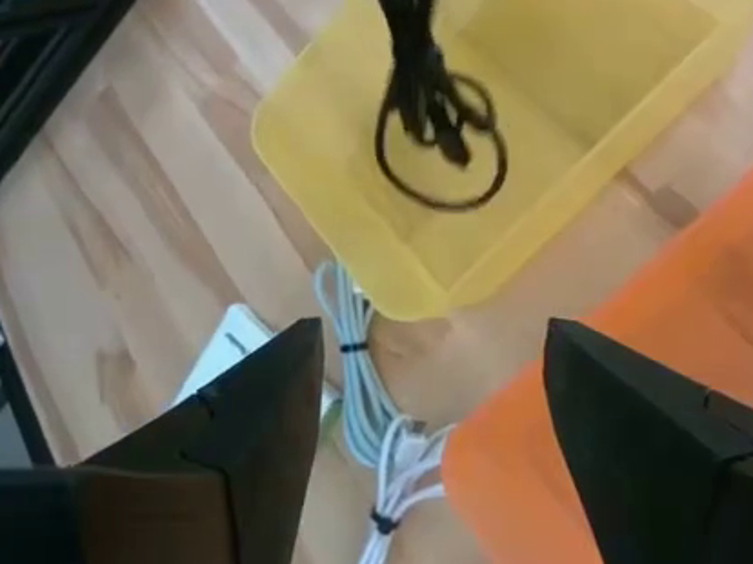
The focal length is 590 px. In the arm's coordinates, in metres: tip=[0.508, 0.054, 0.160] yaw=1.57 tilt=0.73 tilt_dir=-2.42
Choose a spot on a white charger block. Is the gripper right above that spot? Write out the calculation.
White charger block: at (242, 333)
Where the gripper would land: (611, 349)
Gap right in the picture ≈ -0.192 m
Gap up in the picture ≈ 0.008 m
Picture right, in the arm's axes = (cos(yaw), sin(yaw)) = (cos(1.57), sin(1.57)) = (0.001, 1.000)
Picture up, in the arm's axes = (-sin(yaw), cos(yaw)) = (-1.000, 0.001)
Move = gap right * picture right + gap up * picture up = -0.192 * (0.001, 1.000) + 0.008 * (-1.000, 0.001) = (-0.008, -0.192) m
Target = tip + move = (0.508, 0.054) + (-0.008, -0.192) = (0.500, -0.138) m
Distance to move = sqrt((-0.008)^2 + (-0.192)^2) = 0.192 m
Lined up (within 0.02 m)? 0.192 >= 0.02, so no
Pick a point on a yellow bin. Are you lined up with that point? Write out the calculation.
Yellow bin: at (595, 13)
Where the gripper would land: (611, 349)
Gap right in the picture ≈ 0.003 m
Gap up in the picture ≈ 0.154 m
Picture right, in the arm's axes = (cos(yaw), sin(yaw)) = (cos(1.57), sin(1.57)) = (0.001, 1.000)
Picture up, in the arm's axes = (-sin(yaw), cos(yaw)) = (-1.000, 0.001)
Move = gap right * picture right + gap up * picture up = 0.003 * (0.001, 1.000) + 0.154 * (-1.000, 0.001) = (-0.154, 0.003) m
Target = tip + move = (0.508, 0.054) + (-0.154, 0.003) = (0.354, 0.057) m
Distance to move = sqrt((-0.154)^2 + 0.003^2) = 0.154 m
Lined up (within 0.02 m)? 0.154 >= 0.02, so no
